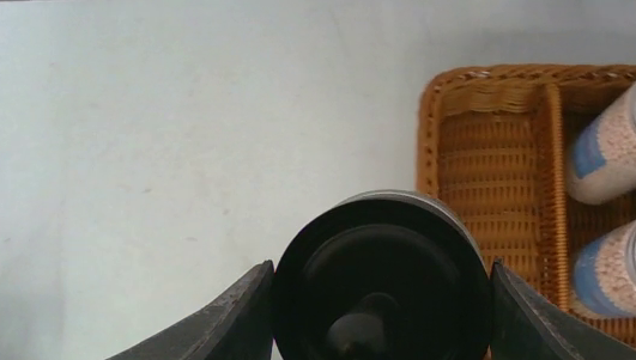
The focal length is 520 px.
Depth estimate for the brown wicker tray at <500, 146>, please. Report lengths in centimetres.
43.1 centimetres

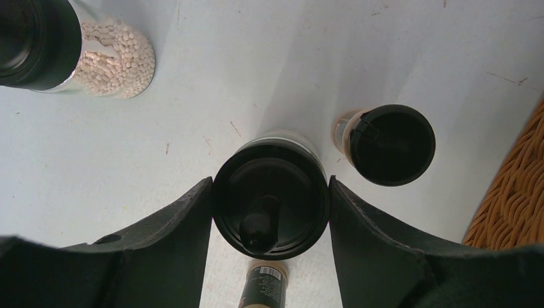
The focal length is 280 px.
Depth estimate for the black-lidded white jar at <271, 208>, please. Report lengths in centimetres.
11.5 centimetres

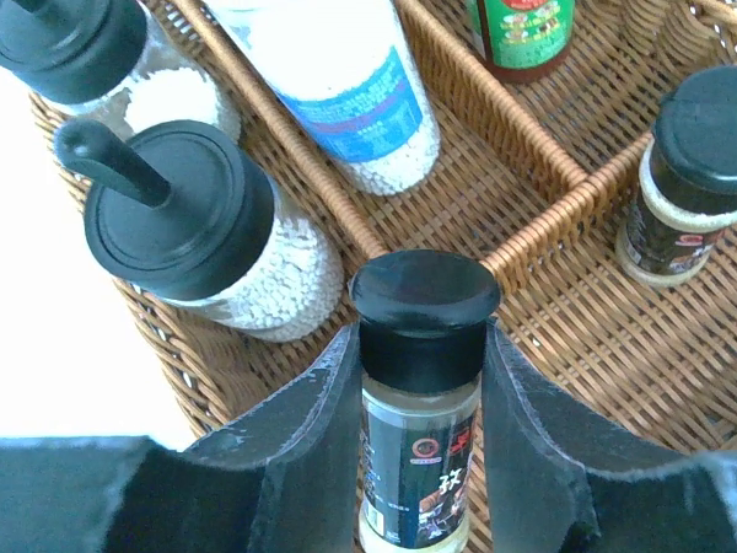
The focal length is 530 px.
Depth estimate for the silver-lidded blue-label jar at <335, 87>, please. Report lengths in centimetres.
20.3 centimetres

